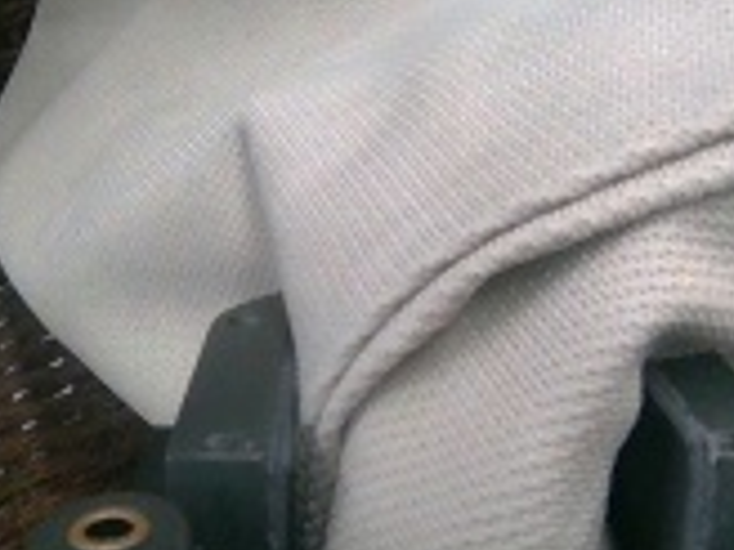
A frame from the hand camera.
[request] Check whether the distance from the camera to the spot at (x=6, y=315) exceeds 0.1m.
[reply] Yes.
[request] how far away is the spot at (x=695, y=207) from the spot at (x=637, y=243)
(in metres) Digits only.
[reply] 0.005
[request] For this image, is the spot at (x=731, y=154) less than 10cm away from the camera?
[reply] Yes.
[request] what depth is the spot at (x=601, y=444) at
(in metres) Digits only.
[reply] 0.075
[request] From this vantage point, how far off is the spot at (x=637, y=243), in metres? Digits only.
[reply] 0.074
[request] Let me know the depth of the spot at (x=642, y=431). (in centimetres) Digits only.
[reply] 8.2
